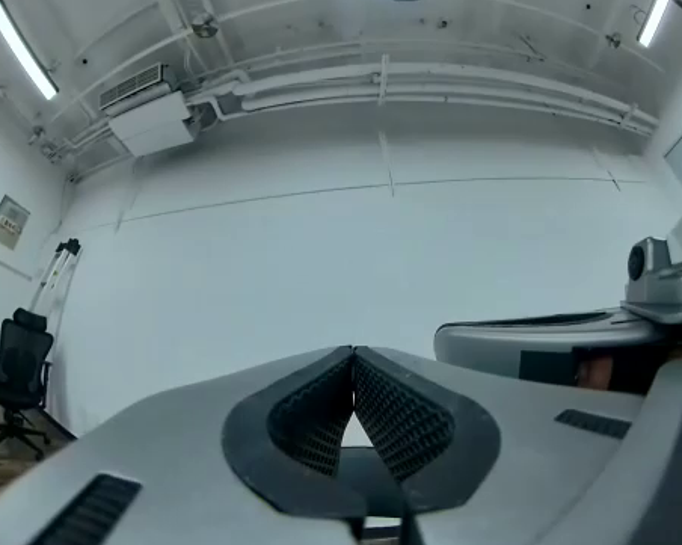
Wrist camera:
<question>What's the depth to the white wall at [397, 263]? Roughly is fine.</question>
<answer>Its depth is about 46 inches.</answer>
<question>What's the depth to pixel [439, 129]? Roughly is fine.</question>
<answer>Its depth is about 54 inches.</answer>
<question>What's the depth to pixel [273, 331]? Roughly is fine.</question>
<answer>Its depth is about 45 inches.</answer>
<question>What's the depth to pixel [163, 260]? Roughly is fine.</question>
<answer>Its depth is about 52 inches.</answer>
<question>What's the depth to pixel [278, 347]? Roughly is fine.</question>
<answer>Its depth is about 44 inches.</answer>
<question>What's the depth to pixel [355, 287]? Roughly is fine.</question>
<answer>Its depth is about 46 inches.</answer>
